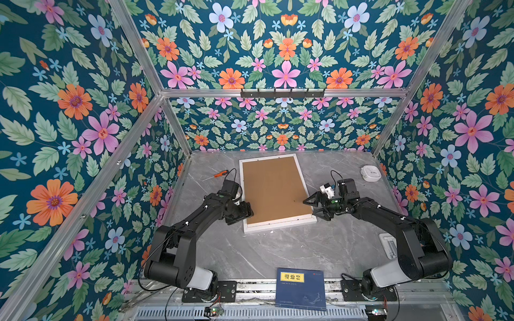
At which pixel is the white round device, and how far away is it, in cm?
(370, 173), 107.4 cm
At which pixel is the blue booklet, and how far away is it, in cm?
(303, 289), 75.0 cm
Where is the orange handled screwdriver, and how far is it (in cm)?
(225, 172), 109.4 cm
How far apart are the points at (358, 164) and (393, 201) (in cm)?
27.0
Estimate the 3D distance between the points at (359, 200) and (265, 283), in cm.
49.1
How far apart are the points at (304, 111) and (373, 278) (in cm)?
80.0
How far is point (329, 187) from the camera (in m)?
0.861
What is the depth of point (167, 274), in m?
0.433
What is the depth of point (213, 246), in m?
0.865
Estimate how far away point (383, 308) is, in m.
0.713
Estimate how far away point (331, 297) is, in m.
0.741
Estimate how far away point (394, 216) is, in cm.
53.5
